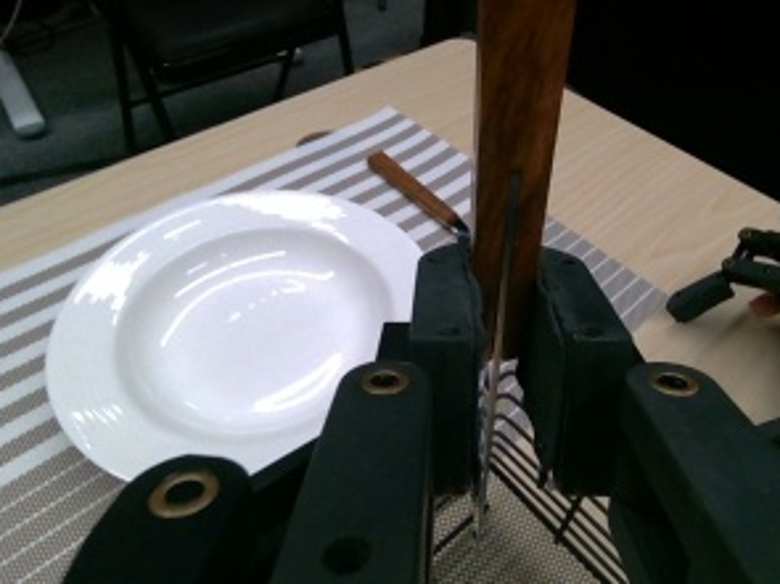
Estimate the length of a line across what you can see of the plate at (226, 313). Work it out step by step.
True size ≈ 20.2 cm
Opposite edges: (109, 470), (325, 196)
Size in the image = √((325 - 109)² + (470 - 196)²) = 349 px
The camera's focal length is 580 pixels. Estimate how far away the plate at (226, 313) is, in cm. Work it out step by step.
Distance from the camera = focal length × true size / size in the image = 580 × 20.2 / 349 = 33.6 cm
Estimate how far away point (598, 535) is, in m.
0.284
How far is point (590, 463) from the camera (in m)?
0.083
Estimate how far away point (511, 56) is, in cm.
7.2
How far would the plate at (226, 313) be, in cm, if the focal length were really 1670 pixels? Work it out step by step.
Distance from the camera = focal length × true size / size in the image = 1670 × 20.2 / 349 = 96.7 cm
